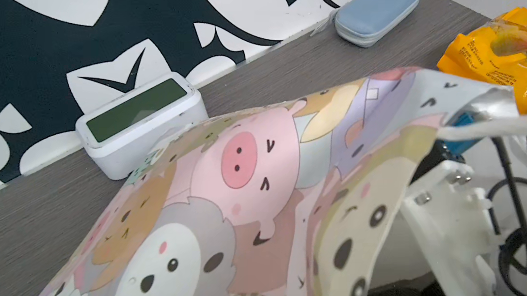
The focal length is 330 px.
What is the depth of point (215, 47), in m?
0.500
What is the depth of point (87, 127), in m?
0.371
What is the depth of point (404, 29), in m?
0.552
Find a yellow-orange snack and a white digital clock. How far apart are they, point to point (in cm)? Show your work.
Yellow-orange snack: pixel (525, 53), depth ≈ 41.9 cm
White digital clock: pixel (121, 132), depth ≈ 36.3 cm
Offset in the image plane ≈ 49.8 cm
Depth offset = 41.9 − 36.3 = 5.6 cm
Distance = √(offset in the image plane² + depth offset²) = √(49.8² + 5.6²) = 50.1 cm
